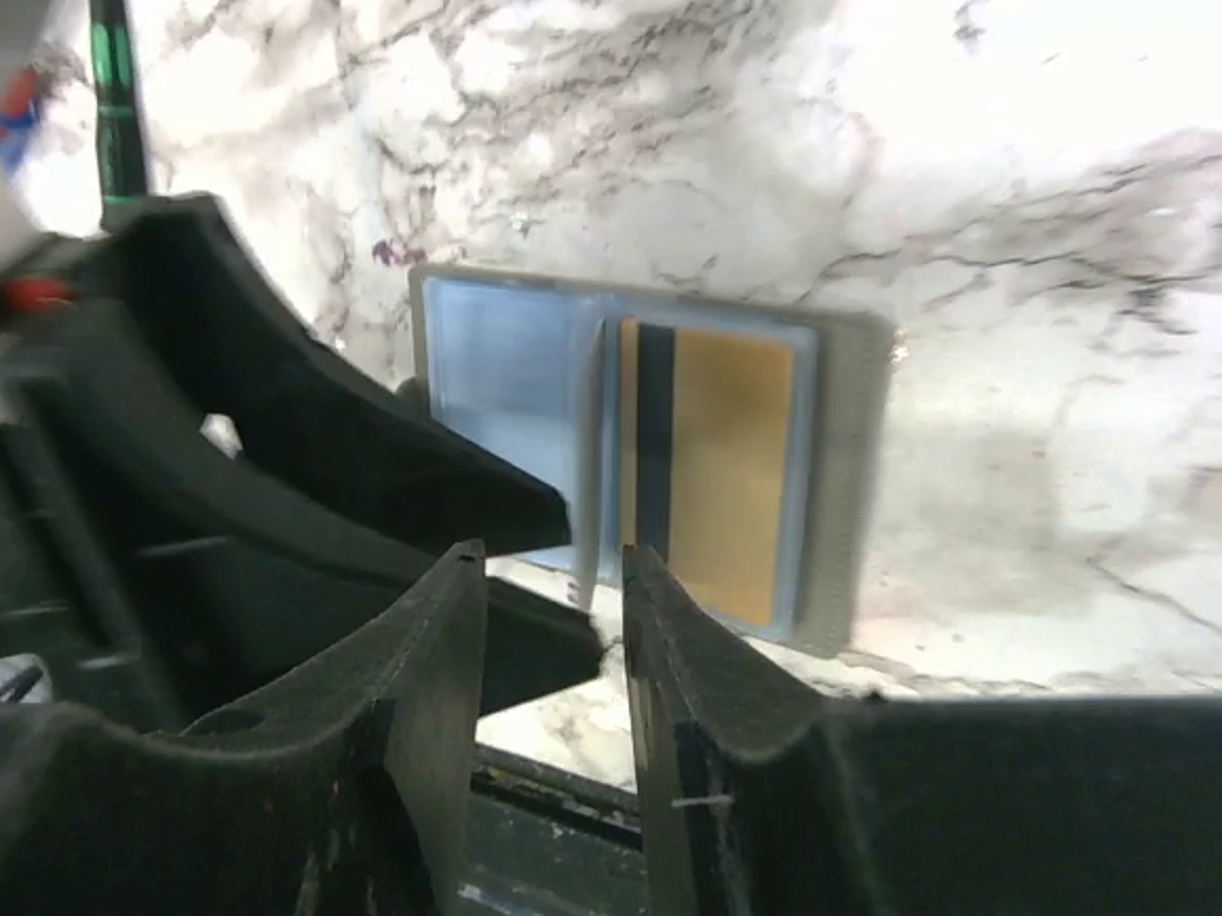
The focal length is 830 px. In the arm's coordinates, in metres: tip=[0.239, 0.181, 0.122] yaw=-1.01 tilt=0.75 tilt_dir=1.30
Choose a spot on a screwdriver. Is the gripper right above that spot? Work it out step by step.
Screwdriver: pixel (123, 163)
Where the gripper would land: (772, 410)
Gap right in the picture ≈ -0.278 m
Gap up in the picture ≈ 0.073 m
Picture right, in the arm's axes = (cos(yaw), sin(yaw)) = (cos(-1.01), sin(-1.01)) = (0.532, -0.847)
Picture up, in the arm's axes = (-sin(yaw), cos(yaw)) = (0.847, 0.532)
Move = gap right × picture right + gap up × picture up = -0.278 × (0.532, -0.847) + 0.073 × (0.847, 0.532) = (-0.086, 0.274) m
New position = tip + move = (0.239, 0.181) + (-0.086, 0.274) = (0.153, 0.455) m
Length of the move = √((-0.086)² + 0.274²) = 0.287 m
Lined up (within 0.02 m)? 0.287 ≥ 0.02, so no
